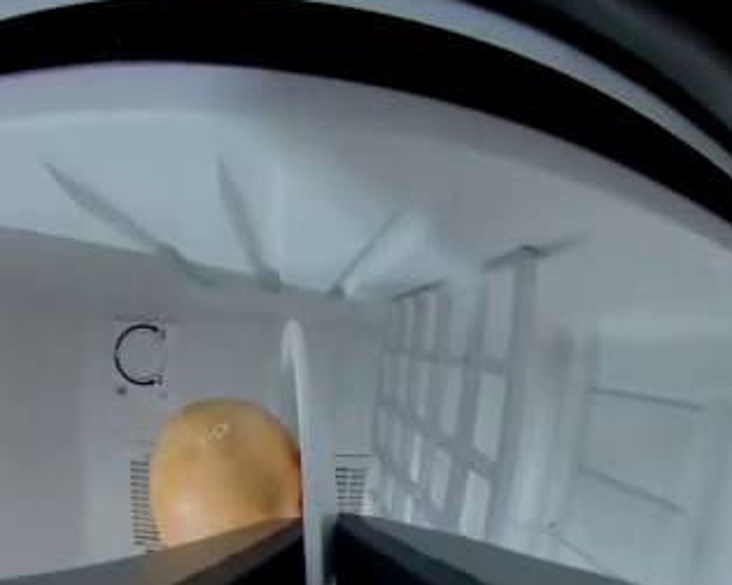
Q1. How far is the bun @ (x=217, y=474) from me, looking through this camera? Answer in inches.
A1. 3.9 inches

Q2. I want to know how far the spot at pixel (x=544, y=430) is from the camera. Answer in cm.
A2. 26.5 centimeters

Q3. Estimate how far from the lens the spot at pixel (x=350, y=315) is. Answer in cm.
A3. 25.2 centimeters

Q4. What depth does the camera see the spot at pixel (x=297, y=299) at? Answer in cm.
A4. 24.6 centimeters

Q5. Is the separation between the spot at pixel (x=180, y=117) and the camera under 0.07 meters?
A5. Yep

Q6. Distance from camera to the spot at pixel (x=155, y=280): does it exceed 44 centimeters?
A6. Nope

